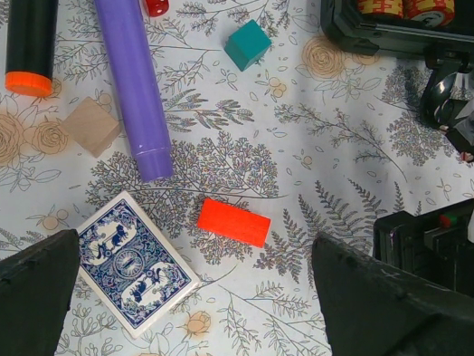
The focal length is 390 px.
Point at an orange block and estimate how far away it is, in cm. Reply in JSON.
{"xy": [229, 221], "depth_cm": 30.0}
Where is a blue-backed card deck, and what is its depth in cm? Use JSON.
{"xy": [136, 271], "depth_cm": 28.7}
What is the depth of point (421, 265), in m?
0.224
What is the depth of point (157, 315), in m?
0.286
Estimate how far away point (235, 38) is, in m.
0.305
